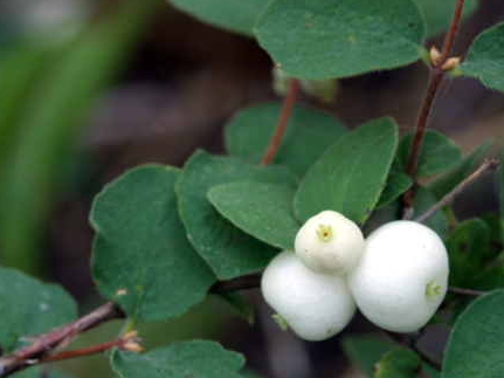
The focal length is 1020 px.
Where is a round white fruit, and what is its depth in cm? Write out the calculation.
Position in the image: (400, 276)
Endpoints: (387, 329), (414, 221)
Apparent span = √((414 − 387)² + (329 − 221)²) = 111 px
Real span ≈ 1.1 cm
Depth = focal length × real span ÷ apparent span = 1020 × 1.1 ÷ 111 = 10.1 cm
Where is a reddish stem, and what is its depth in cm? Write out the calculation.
Position in the image: (281, 122)
Endpoints: (266, 164), (297, 80)
Apparent span = √((297 − 266)² + (164 − 80)²) = 90 px
Real span ≈ 1.2 cm
Depth = focal length × real span ÷ apparent span = 1020 × 1.2 ÷ 90 = 13.6 cm
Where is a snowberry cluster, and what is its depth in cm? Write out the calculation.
Position in the image: (358, 276)
Endpoints: (262, 286), (447, 269)
Apparent span = √((447 − 262)² + (286 − 269)²) = 186 px
Real span ≈ 1.9 cm
Depth = focal length × real span ÷ apparent span = 1020 × 1.9 ÷ 186 = 10.4 cm
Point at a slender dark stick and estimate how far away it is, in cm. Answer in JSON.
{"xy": [12, 362], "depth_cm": 11.8}
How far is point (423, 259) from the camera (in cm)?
10.2
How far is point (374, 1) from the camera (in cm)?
11.3
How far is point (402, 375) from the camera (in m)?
0.115
